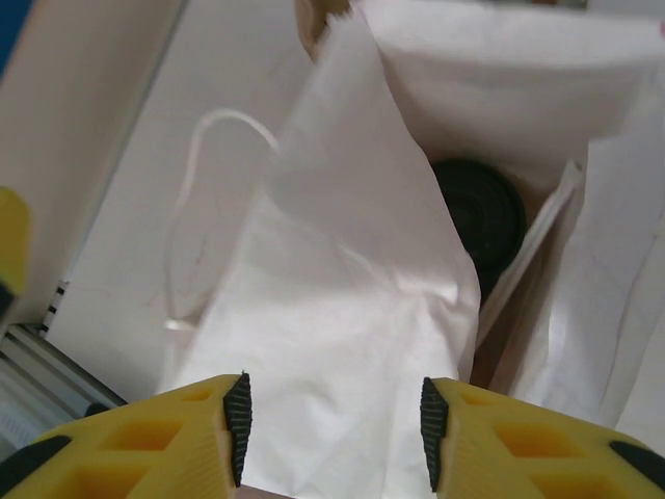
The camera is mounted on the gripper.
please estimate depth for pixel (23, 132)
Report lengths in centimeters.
53.2 centimeters
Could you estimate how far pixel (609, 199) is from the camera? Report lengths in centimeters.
14.3 centimeters
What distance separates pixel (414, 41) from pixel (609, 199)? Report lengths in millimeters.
93 millimeters
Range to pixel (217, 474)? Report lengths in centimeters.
7.2 centimeters
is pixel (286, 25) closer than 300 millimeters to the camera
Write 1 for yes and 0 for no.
0
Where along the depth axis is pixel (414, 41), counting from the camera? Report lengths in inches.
6.3 inches
